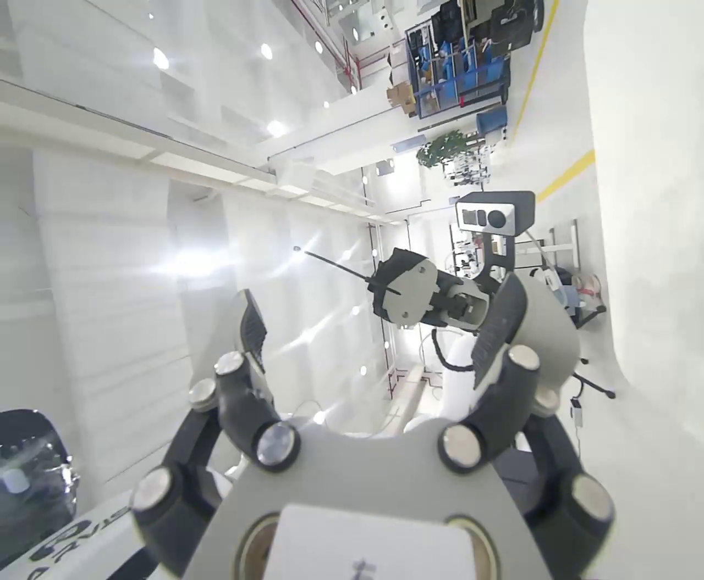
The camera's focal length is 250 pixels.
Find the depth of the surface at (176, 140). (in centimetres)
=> 355.7 cm.
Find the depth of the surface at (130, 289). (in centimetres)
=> 361.1 cm.
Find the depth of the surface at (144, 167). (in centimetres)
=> 377.5 cm.
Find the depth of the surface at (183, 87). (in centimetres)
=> 373.5 cm.
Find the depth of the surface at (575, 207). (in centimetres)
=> 228.6 cm.
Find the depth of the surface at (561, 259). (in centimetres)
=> 273.0 cm.
